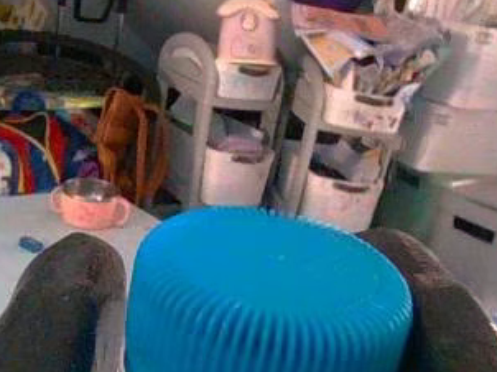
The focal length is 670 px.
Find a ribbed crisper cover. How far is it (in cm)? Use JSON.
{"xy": [269, 326], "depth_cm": 6.4}
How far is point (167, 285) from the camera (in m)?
0.069
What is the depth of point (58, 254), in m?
0.082
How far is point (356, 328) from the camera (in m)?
0.066
